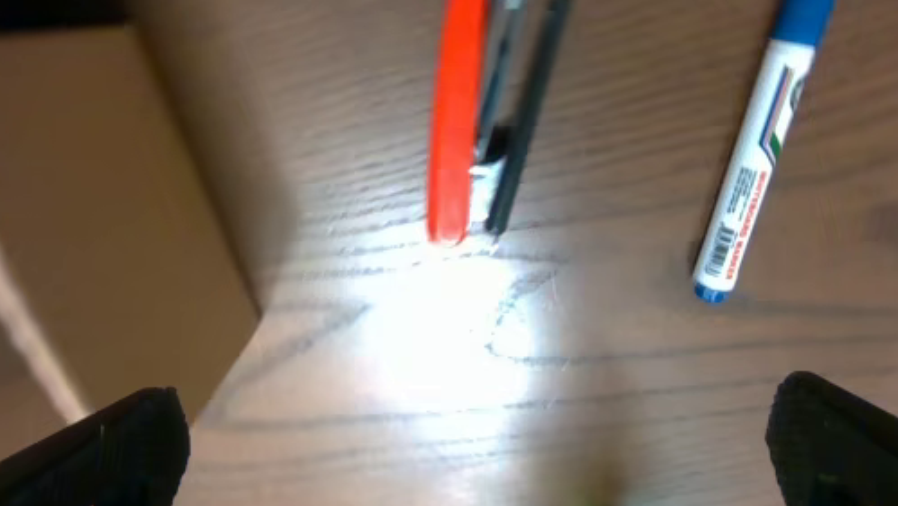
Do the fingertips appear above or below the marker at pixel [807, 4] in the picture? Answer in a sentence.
In the picture, the fingertips are below the marker at pixel [807, 4].
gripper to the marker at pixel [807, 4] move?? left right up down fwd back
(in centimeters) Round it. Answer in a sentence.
Getting the fingertips onto the marker at pixel [807, 4] requires moving 11 centimeters to the right, 6 centimeters up and 13 centimeters forward.
